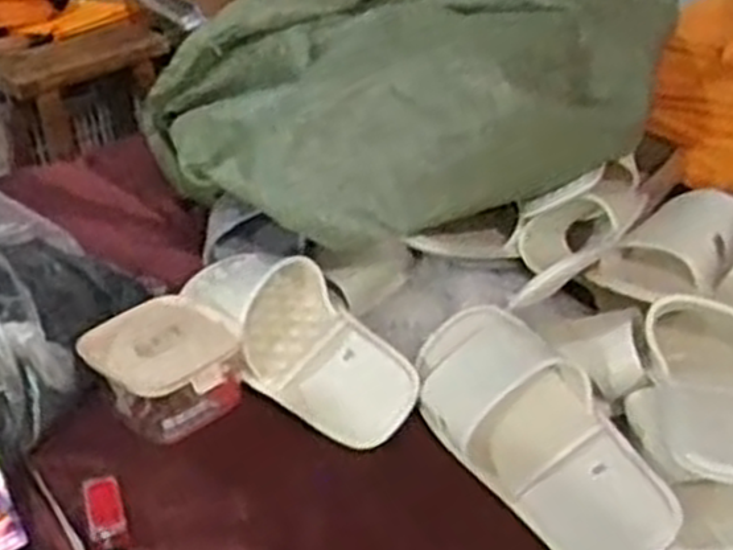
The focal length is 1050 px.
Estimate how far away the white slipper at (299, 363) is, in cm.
91.4
